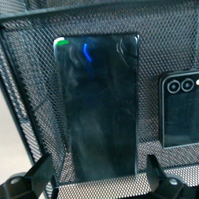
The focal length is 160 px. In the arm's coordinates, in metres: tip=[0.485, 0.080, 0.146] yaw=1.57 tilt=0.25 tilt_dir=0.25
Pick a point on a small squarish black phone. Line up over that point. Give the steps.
Small squarish black phone: pixel (195, 109)
Spot straight below the gripper: (100, 145)
Offset right in the picture ≈ 0.097 m
Offset up in the picture ≈ 0.047 m
Picture right, in the arm's axes = (cos(yaw), sin(yaw)) = (cos(1.57), sin(1.57)) = (0.001, 1.000)
Picture up, in the arm's axes = (-sin(yaw), cos(yaw)) = (-1.000, 0.001)
Move = offset right × picture right + offset up × picture up = 0.097 × (0.001, 1.000) + 0.047 × (-1.000, 0.001) = (-0.047, 0.097) m
Goal = tip + move = (0.485, 0.080) + (-0.047, 0.097) = (0.438, 0.177) m
Distance to move = √((-0.047)² + 0.097²) = 0.108 m
Lined up to begin with (within 0.02 m)? 0.108 ≥ 0.02, so no
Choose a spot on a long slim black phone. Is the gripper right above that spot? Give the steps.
Long slim black phone: pixel (96, 105)
Spot straight below the gripper: (100, 145)
Offset right in the picture ≈ -0.003 m
Offset up in the picture ≈ 0.050 m
Picture right, in the arm's axes = (cos(yaw), sin(yaw)) = (cos(1.57), sin(1.57)) = (0.001, 1.000)
Picture up, in the arm's axes = (-sin(yaw), cos(yaw)) = (-1.000, 0.001)
Move = offset right × picture right + offset up × picture up = -0.003 × (0.001, 1.000) + 0.050 × (-1.000, 0.001) = (-0.050, -0.003) m
Goal = tip + move = (0.485, 0.080) + (-0.050, -0.003) = (0.435, 0.077) m
Distance to move = √((-0.050)² + (-0.003)²) = 0.050 m
Lined up (within 0.02 m)? 0.050 ≥ 0.02, so no
